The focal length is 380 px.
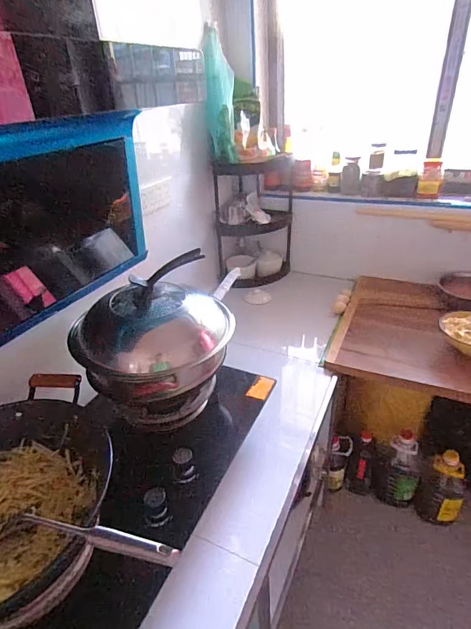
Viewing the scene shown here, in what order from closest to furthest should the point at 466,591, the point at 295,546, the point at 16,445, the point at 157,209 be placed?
1. the point at 16,445
2. the point at 295,546
3. the point at 157,209
4. the point at 466,591

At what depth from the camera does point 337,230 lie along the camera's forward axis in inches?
62.54

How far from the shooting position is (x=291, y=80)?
149.8cm

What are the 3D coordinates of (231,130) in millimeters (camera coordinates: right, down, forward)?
(-15, -639, 1315)

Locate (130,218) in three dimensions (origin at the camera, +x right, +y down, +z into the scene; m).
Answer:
(-0.276, -0.251, 0.995)

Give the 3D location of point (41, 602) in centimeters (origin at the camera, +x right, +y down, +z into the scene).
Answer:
(-27.4, 40.5, 53.5)

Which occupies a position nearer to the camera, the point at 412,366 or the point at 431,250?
the point at 412,366

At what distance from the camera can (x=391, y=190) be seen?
145.7cm

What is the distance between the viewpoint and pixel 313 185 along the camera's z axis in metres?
1.572

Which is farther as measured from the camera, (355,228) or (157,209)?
(355,228)

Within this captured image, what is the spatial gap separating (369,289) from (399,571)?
115.7cm

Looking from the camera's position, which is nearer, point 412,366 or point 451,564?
point 412,366

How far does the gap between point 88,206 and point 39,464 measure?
60.5 cm

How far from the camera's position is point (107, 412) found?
762mm

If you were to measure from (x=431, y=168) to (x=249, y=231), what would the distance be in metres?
0.737

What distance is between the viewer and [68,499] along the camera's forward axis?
2.098 ft

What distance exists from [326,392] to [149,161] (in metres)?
1.274

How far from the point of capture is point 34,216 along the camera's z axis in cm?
86.6

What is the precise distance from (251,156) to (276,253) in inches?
17.40

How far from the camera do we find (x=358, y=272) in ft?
5.281

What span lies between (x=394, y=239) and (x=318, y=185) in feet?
1.243

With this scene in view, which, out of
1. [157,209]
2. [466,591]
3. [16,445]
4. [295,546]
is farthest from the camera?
[466,591]

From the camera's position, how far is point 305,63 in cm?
146.0
